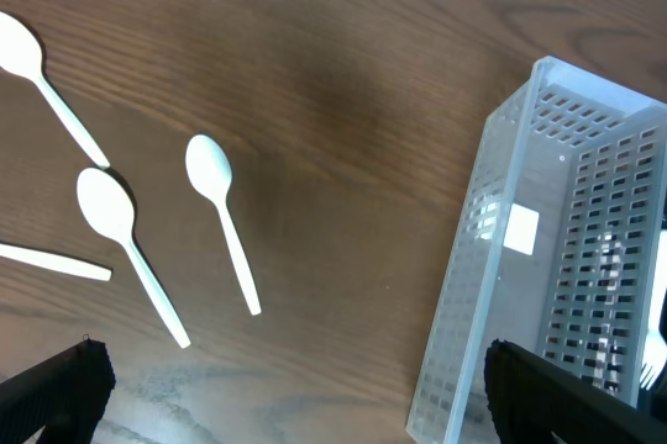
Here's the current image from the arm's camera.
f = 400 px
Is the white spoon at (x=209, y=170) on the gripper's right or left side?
left
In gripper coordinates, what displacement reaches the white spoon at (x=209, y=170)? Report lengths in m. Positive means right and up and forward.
(-0.074, -0.044, 0.271)
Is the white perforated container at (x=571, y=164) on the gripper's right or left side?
right
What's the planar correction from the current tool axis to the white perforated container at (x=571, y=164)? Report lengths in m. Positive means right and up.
(0.288, -0.055)
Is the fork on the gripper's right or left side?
right
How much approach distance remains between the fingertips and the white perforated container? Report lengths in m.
0.326
